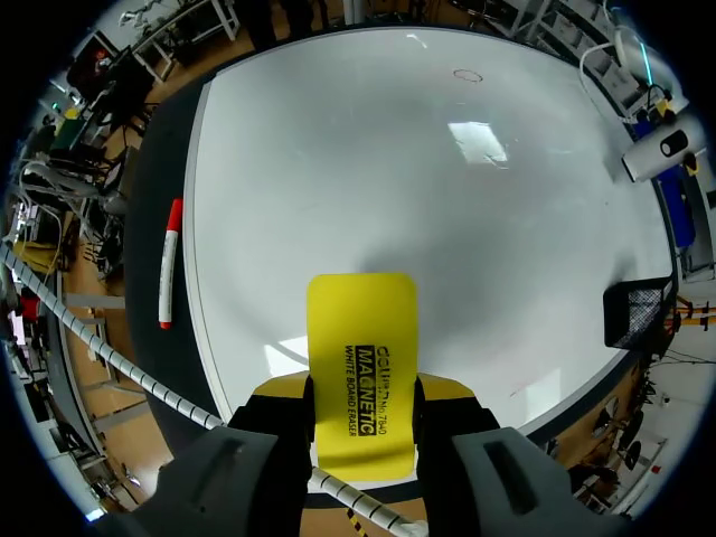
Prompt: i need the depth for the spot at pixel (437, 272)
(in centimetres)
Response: about 18.1 cm

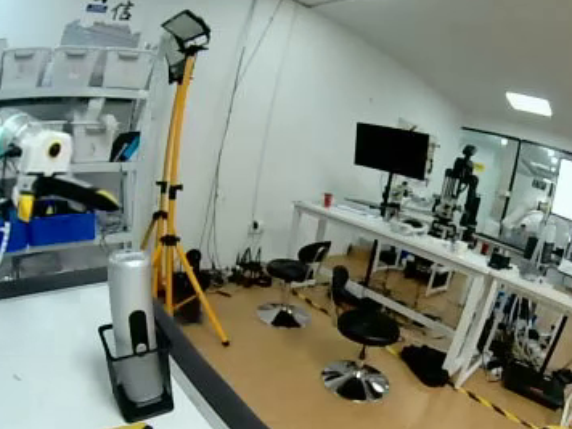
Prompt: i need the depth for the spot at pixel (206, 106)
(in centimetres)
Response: about 258.1 cm

